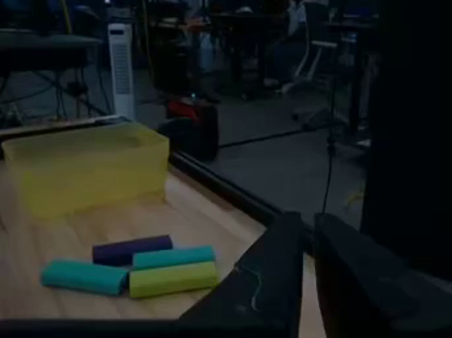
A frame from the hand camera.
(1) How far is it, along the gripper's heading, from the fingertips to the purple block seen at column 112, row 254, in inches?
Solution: 10in
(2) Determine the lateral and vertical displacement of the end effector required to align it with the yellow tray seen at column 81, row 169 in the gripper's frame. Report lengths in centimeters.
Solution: 23cm to the left, 13cm down
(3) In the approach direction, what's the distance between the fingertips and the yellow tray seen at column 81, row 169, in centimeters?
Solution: 36cm
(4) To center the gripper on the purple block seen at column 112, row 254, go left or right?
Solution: left
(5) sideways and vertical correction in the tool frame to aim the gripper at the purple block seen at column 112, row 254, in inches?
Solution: 6in to the left, 7in down
